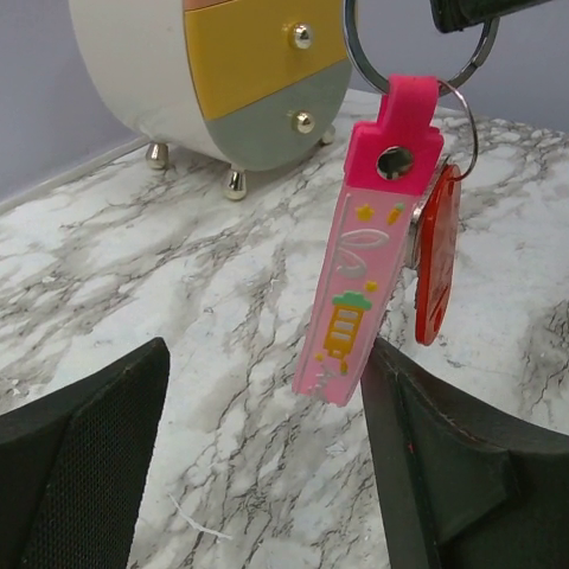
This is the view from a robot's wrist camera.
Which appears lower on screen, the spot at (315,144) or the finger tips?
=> the finger tips
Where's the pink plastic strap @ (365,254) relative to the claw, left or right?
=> right
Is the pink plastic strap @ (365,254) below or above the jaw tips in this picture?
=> above
